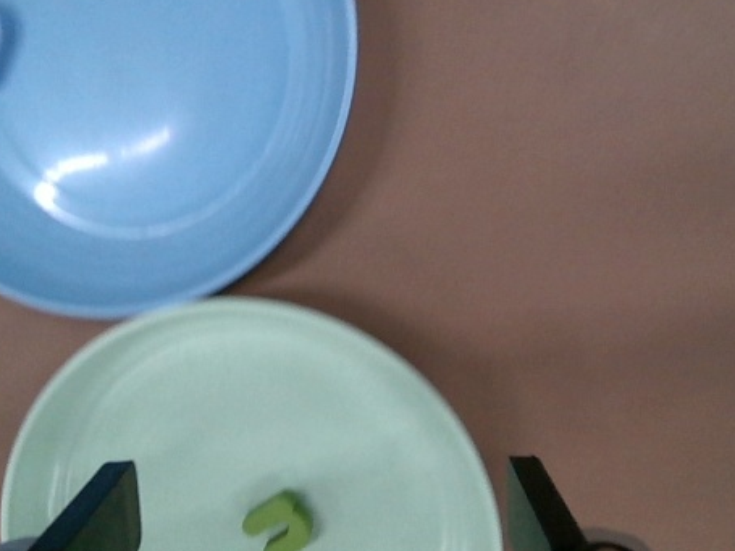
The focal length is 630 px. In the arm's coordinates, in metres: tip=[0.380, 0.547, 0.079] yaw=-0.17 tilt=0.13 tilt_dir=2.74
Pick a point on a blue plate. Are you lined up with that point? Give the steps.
Blue plate: at (102, 39)
Where the gripper would land: (362, 379)
Error right in the picture ≈ -0.101 m
Error up in the picture ≈ 0.132 m
Picture right, in the arm's axes = (cos(yaw), sin(yaw)) = (cos(-0.17), sin(-0.17)) = (0.986, -0.169)
Picture up, in the arm's axes = (-sin(yaw), cos(yaw)) = (0.169, 0.986)
Move = error right × picture right + error up × picture up = -0.101 × (0.986, -0.169) + 0.132 × (0.169, 0.986) = (-0.077, 0.147) m
Target = tip + move = (0.380, 0.547) + (-0.077, 0.147) = (0.303, 0.694) m
Distance to move = √((-0.077)² + 0.147²) = 0.166 m
Lined up (within 0.02 m)? 0.166 ≥ 0.02, so no
